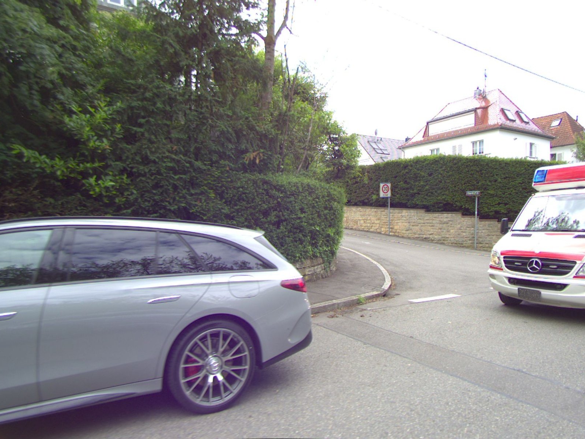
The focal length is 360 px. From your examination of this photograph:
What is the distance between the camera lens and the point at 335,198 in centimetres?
965

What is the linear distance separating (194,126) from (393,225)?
17.9 meters

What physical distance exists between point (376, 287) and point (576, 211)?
16.7 feet

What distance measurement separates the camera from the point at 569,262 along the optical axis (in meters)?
5.41

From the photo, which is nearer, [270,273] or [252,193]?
[270,273]

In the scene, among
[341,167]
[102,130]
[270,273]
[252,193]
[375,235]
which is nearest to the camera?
[270,273]

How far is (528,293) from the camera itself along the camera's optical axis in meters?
6.20

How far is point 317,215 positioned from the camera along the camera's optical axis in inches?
348

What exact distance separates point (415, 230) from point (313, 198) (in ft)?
46.4

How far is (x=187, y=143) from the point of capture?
6.24 metres

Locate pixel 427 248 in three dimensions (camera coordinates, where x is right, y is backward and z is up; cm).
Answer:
(618, -1670, -128)

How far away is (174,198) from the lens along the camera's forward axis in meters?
6.14

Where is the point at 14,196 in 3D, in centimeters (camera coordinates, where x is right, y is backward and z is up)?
(-421, -531, 34)

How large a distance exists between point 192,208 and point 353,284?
13.5 feet

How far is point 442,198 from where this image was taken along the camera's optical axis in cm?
1997

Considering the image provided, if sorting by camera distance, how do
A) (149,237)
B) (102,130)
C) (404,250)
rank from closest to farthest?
(149,237) < (102,130) < (404,250)

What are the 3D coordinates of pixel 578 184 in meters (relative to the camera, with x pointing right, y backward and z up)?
(5.52, -7.15, 0.64)

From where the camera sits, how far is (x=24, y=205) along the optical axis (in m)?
5.36

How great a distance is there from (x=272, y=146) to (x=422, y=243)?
13445 mm

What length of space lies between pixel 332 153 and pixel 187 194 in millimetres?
5479

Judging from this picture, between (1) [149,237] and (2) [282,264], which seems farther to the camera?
(2) [282,264]

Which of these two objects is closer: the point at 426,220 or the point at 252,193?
the point at 252,193

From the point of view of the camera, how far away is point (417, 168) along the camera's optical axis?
20.5m
